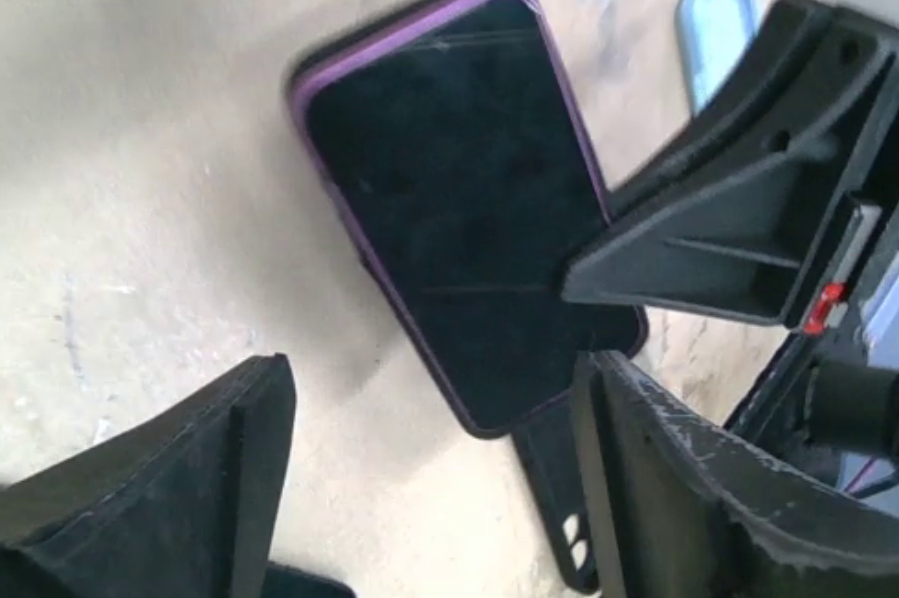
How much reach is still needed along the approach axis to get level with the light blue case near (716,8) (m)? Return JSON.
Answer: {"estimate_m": 0.335}
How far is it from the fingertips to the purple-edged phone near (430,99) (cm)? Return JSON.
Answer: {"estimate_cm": 8.5}
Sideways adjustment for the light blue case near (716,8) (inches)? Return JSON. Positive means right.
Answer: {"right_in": 5.9}
